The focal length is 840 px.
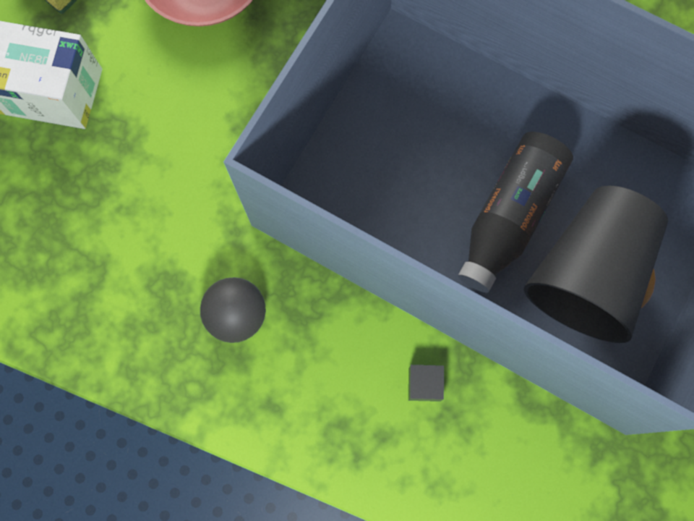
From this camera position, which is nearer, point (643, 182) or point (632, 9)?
point (632, 9)

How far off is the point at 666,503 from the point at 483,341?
21.4cm

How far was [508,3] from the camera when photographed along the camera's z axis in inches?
27.78

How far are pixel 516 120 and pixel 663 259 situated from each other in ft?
0.61

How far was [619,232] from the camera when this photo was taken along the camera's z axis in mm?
625

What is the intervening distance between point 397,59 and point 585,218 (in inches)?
10.40

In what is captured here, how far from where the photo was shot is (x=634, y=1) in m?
0.82

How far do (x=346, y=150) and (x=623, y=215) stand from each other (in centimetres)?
26.8

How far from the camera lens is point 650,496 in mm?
712

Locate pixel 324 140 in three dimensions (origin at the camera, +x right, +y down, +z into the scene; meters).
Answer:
(-0.021, -0.113, 0.786)

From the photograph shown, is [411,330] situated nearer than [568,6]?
No

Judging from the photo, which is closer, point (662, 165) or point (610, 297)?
point (610, 297)

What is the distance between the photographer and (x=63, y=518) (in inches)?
57.23

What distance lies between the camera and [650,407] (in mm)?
588

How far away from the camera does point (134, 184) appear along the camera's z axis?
0.78m

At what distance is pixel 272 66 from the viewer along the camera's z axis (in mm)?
807

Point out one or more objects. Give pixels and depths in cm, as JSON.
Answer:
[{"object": "bottle", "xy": [515, 208], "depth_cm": 71.7}, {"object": "cube", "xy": [426, 383], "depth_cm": 70.8}]

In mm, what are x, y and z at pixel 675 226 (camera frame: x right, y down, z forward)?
(300, -31, 764)
